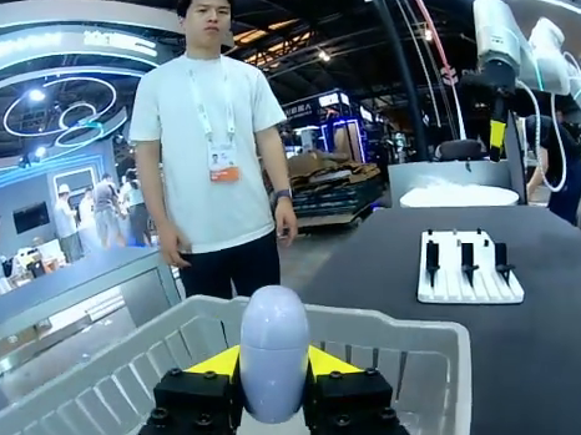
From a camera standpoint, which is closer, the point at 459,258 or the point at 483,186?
the point at 459,258

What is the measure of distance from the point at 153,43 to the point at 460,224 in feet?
12.994

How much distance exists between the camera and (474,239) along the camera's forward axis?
440 millimetres

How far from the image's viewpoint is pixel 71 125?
3.525m

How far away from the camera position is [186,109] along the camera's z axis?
2.076 ft

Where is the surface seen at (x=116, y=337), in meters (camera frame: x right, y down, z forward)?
(-1.322, 0.879, 1.520)

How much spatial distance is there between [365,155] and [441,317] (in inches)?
209.15

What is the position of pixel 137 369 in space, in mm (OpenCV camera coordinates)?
(-129, 126, 166)

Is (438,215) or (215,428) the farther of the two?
(438,215)

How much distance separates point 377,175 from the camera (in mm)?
3484

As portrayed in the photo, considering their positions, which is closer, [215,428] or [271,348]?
[215,428]

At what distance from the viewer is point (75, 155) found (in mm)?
3977

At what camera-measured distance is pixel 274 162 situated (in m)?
0.809

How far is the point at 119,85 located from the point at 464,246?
5077mm

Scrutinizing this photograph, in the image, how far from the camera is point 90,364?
13.4 cm

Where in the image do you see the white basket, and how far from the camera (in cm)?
(112, 394), 13.9 cm

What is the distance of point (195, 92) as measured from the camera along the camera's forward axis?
63.5 cm

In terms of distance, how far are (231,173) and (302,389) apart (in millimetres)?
663
